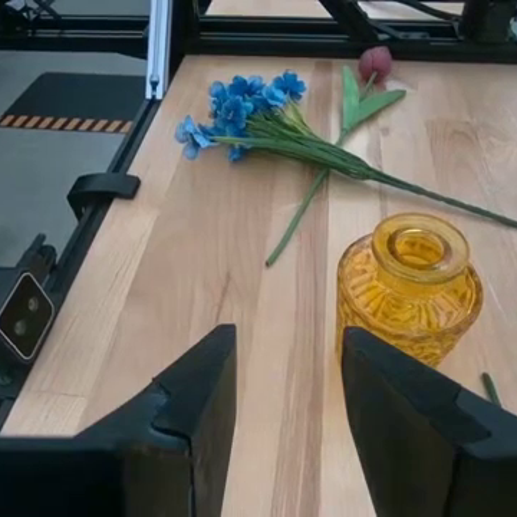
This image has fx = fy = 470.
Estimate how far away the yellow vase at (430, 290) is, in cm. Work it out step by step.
Physical span ≈ 7.1 cm
Edge pixels: (338, 276), (483, 298)
Apparent span = √((483 − 338)² + (298 − 276)²) = 147 px
Depth = focal length × physical span / apparent span = 470 × 7.1 / 147 = 22.7 cm
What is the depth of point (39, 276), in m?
0.31
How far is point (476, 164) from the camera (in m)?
0.42
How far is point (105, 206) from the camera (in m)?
0.40
